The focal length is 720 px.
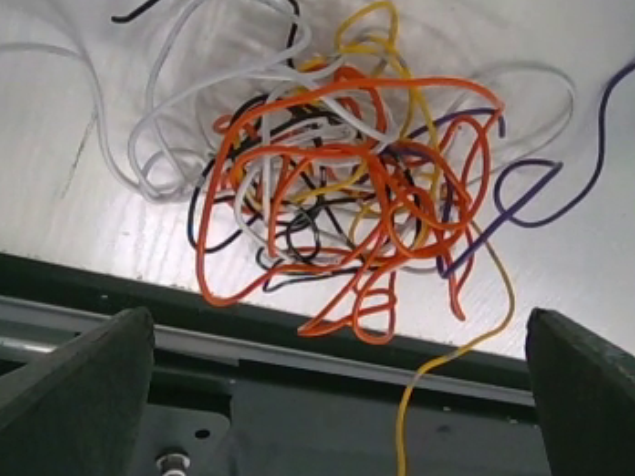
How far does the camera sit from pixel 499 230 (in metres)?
0.258

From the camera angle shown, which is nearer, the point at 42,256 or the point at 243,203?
the point at 243,203

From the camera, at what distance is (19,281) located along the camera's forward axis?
0.235 meters

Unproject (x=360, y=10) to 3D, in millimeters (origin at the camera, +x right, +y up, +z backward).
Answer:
(11, 61, -193)

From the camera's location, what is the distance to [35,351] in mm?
253

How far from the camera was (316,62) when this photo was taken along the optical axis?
0.193 meters

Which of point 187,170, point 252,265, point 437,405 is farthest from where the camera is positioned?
point 437,405

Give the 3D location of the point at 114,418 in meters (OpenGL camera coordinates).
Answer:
(-0.036, -0.032, -0.125)

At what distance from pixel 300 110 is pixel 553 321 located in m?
0.092

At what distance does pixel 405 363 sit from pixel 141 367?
0.586 ft

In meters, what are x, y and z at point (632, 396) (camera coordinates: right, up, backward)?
(0.042, -0.022, -0.094)

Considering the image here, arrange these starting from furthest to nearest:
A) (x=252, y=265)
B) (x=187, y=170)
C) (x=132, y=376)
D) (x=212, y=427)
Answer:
(x=212, y=427)
(x=252, y=265)
(x=187, y=170)
(x=132, y=376)

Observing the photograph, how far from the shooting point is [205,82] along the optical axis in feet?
0.642

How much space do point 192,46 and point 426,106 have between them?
0.070 m

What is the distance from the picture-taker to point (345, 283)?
0.852 feet

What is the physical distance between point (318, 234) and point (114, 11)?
0.305ft

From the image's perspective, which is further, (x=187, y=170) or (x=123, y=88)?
(x=187, y=170)

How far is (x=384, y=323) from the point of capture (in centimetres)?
28.1

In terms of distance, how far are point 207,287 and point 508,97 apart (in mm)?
112

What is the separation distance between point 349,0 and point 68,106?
81mm

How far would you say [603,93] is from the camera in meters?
0.225

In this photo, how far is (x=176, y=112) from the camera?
0.669 feet

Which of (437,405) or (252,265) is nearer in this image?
(252,265)
